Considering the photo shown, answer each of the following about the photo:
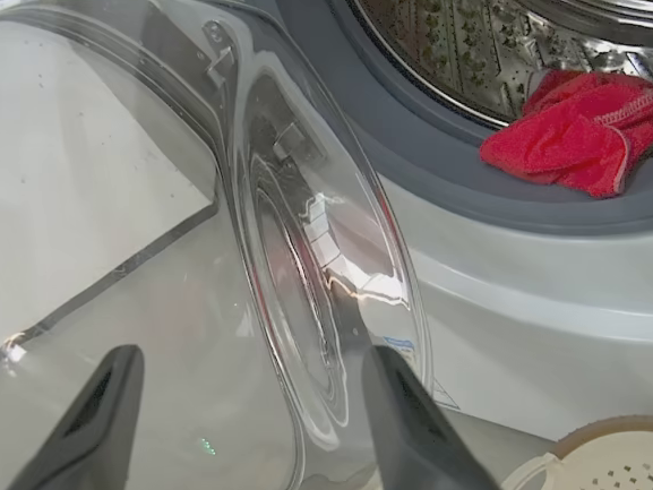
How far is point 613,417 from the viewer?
44.1 cm

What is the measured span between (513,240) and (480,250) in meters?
0.032

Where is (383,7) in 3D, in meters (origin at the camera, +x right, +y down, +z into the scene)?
(0.046, -0.200, 0.491)

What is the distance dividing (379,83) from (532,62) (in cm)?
22.1

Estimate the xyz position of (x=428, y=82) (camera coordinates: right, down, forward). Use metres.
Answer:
(0.076, -0.125, 0.451)

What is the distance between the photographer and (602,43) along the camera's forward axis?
582mm

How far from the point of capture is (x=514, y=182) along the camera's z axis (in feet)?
1.318

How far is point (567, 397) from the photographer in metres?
0.510

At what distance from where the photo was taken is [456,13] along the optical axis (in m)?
0.579

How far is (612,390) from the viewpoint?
45.9 cm

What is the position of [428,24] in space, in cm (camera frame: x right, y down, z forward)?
(9.5, -21.1, 56.2)

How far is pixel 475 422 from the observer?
665mm

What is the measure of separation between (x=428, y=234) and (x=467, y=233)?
31mm

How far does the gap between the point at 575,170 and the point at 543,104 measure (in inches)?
2.49

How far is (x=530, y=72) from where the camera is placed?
1.849ft

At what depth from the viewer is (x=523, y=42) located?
1.928 feet
